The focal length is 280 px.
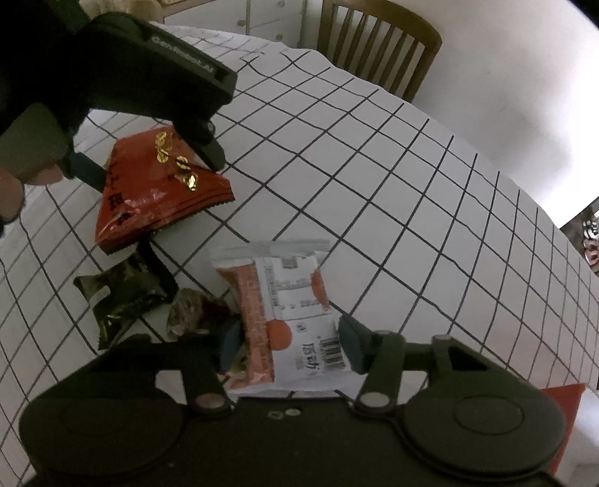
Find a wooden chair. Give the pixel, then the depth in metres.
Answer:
(378, 41), 0.673 metres

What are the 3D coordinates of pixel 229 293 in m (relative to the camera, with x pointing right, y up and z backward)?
(-0.043, -0.025, -0.183)

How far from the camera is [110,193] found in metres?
0.15

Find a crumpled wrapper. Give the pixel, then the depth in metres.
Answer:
(195,311), 0.148 metres

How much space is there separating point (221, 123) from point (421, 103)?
2.796ft

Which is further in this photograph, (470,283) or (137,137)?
(470,283)

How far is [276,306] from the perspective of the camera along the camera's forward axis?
151mm

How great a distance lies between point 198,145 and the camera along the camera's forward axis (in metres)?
0.14

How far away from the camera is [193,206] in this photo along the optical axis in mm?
166

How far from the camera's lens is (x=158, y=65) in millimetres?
82

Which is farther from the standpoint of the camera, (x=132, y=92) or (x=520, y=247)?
(x=520, y=247)

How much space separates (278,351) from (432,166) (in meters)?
0.24

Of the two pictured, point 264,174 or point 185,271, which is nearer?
point 185,271

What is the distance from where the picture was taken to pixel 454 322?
0.619ft

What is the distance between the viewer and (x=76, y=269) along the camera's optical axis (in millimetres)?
176

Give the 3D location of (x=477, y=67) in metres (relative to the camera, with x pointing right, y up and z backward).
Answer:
(0.557, 0.571, -0.561)

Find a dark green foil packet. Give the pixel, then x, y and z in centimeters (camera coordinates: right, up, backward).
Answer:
[124, 296], at (-10.4, -2.5, -14.7)

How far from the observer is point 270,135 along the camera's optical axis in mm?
248

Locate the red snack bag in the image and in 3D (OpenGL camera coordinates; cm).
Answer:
[157, 202], at (-8.2, 3.2, -15.2)

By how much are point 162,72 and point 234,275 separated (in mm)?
113

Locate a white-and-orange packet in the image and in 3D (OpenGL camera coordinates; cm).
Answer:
(288, 318), at (-0.3, -3.4, -14.9)

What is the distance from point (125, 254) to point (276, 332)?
0.13 m
